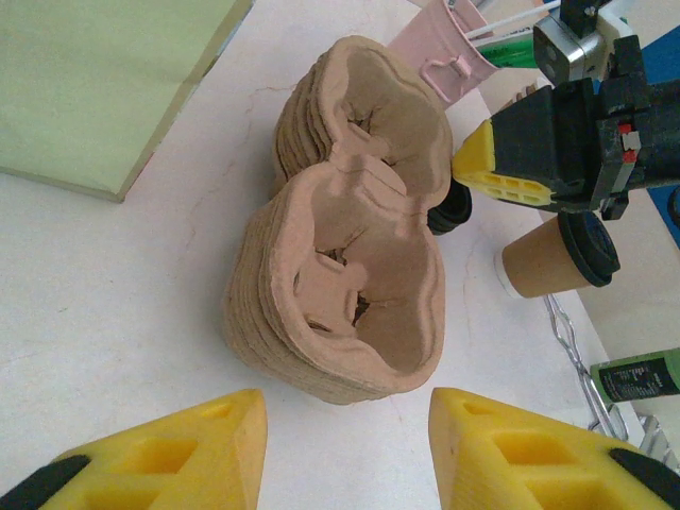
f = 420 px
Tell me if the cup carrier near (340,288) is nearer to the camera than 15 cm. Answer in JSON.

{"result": false}

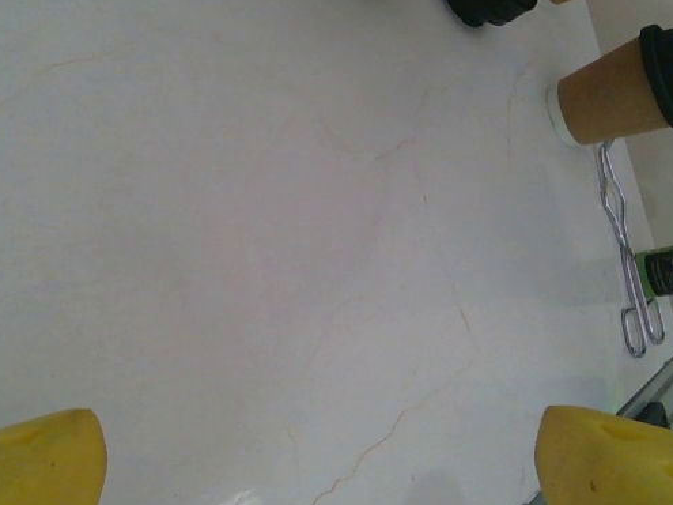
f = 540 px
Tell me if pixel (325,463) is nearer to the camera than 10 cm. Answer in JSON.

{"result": false}

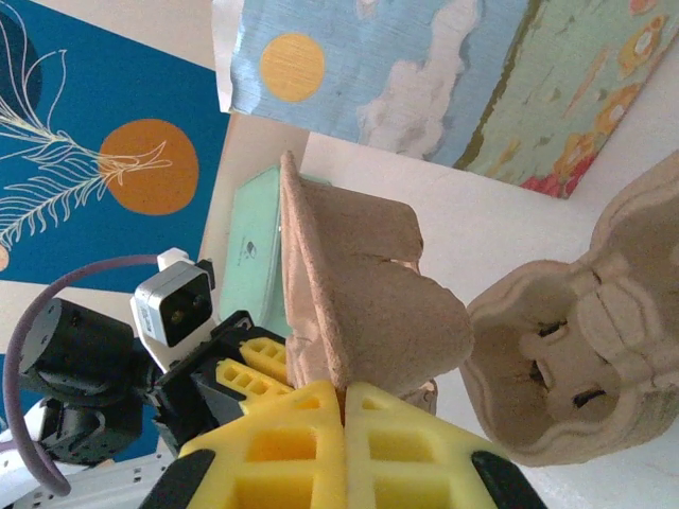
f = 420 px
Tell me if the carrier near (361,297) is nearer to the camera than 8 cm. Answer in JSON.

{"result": false}

